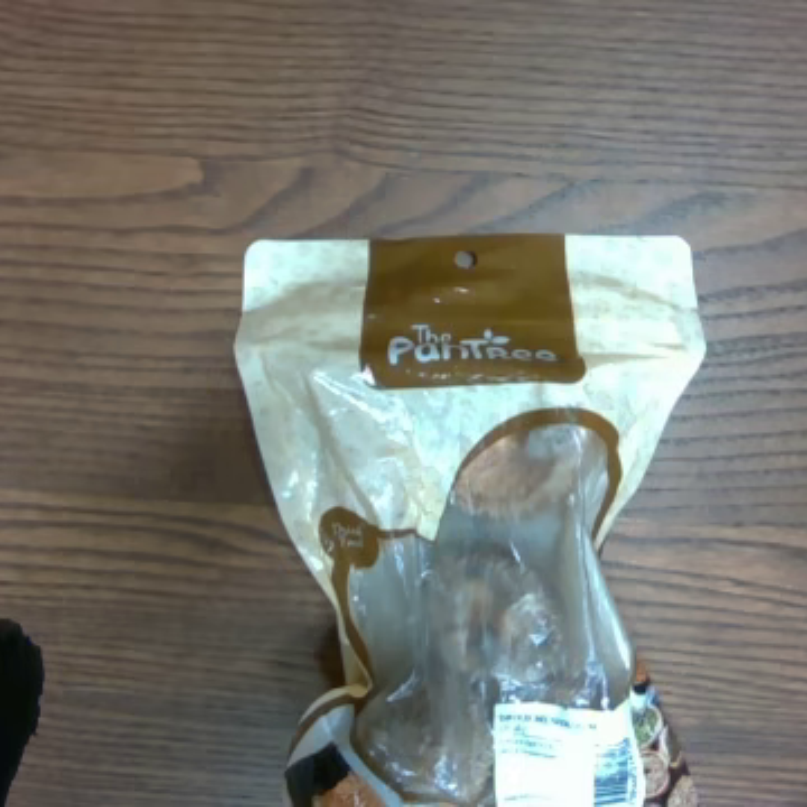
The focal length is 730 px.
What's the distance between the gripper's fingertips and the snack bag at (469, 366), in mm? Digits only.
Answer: 141
